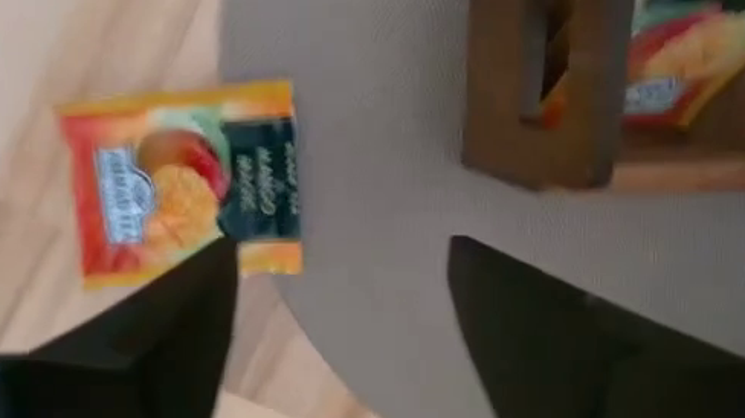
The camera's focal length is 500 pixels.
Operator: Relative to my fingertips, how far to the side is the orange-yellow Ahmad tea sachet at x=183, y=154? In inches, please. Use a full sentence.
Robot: Taken left-right from the claw, the orange-yellow Ahmad tea sachet at x=183, y=154 is located 1.9 in left.
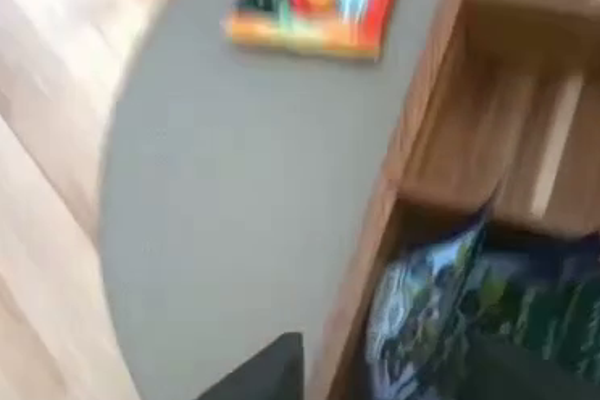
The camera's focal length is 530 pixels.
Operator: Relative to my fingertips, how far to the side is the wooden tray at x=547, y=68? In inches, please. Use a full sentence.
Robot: Taken left-right from the claw, the wooden tray at x=547, y=68 is located 2.9 in right.
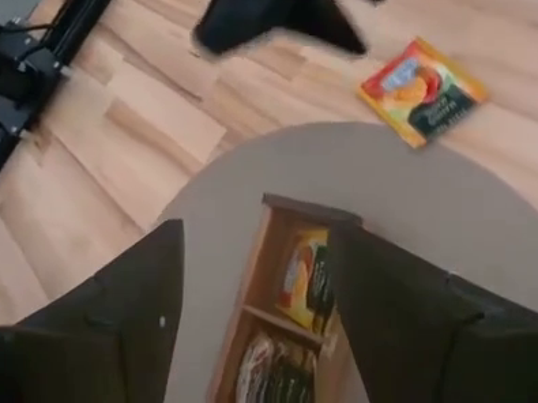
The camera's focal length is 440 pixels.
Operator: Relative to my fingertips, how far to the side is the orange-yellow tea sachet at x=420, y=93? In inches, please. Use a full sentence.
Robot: Taken left-right from the claw, the orange-yellow tea sachet at x=420, y=93 is located 5.7 in right.
